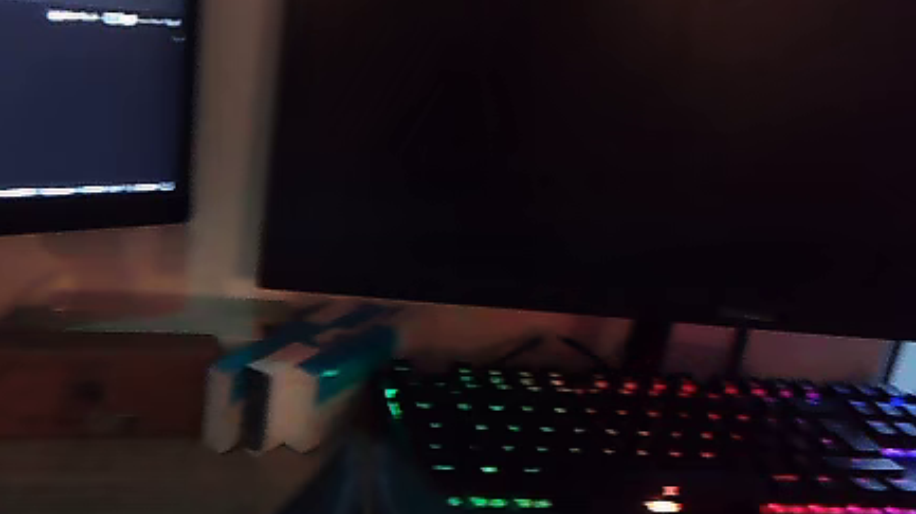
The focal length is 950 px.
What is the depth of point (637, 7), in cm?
46.0
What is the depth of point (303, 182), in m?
0.48
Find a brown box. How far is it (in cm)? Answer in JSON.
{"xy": [15, 381], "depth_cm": 51.8}
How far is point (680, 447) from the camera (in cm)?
52.9
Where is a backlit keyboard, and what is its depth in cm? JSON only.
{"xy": [519, 445], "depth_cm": 51.2}
